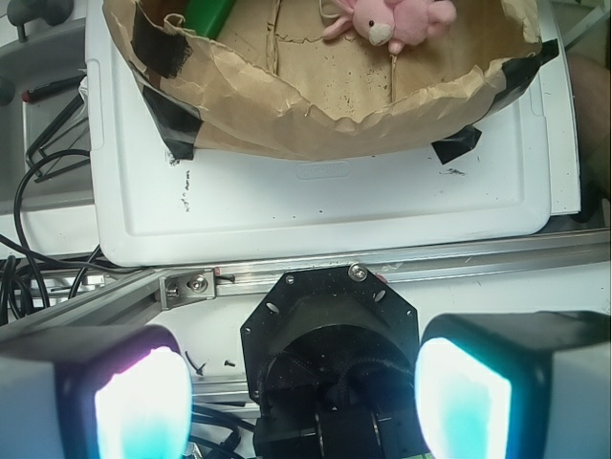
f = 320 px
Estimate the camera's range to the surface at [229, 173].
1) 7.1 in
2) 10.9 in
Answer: 2) 10.9 in
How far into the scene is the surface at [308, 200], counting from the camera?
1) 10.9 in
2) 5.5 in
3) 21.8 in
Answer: 1) 10.9 in
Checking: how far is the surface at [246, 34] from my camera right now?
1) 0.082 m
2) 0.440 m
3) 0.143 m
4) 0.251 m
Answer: 4) 0.251 m
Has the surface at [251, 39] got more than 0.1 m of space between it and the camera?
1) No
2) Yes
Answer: 2) Yes
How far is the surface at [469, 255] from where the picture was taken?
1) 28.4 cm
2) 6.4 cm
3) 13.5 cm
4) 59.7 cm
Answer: 1) 28.4 cm
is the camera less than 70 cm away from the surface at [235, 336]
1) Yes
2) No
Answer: 1) Yes
